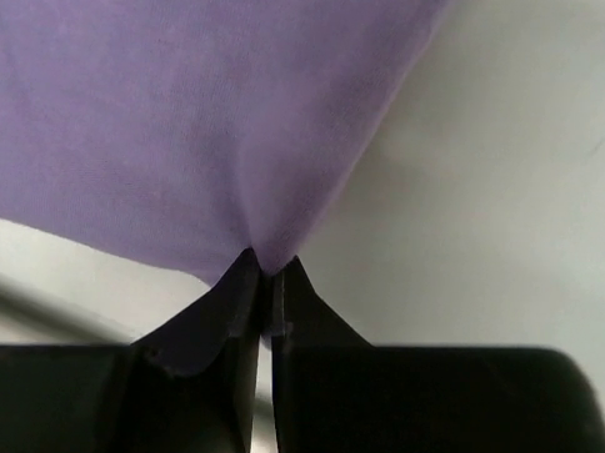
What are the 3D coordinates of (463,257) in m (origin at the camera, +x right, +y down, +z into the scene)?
(0.053, 0.010, 0.164)

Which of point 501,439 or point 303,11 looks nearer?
point 501,439

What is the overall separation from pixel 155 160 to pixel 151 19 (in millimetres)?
46

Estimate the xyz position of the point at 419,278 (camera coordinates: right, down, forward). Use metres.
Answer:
(0.041, 0.018, 0.174)

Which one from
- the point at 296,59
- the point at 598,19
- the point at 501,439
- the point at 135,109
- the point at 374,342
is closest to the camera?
the point at 501,439

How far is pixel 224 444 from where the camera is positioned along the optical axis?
0.232 feet

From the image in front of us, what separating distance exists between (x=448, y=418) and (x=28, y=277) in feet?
0.790

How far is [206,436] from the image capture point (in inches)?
2.35

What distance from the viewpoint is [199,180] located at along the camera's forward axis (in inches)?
6.45

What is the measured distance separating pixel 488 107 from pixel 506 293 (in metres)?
0.069

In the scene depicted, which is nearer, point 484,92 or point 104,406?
point 104,406

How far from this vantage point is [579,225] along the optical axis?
14.7 cm

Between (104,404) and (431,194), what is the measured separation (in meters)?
0.133

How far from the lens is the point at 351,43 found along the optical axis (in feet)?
0.424

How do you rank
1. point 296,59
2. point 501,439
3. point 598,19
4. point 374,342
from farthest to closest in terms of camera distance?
point 374,342 → point 296,59 → point 598,19 → point 501,439

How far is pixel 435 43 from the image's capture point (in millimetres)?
127

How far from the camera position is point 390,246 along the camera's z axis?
16.9cm

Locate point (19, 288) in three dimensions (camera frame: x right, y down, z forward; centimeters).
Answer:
(-14.0, 3.1, 23.7)

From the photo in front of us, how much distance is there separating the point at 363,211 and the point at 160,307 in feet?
0.354

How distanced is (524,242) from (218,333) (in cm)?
11.1

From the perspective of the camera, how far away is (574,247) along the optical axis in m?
0.152

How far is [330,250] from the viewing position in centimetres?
17.6

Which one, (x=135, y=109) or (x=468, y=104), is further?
(x=135, y=109)
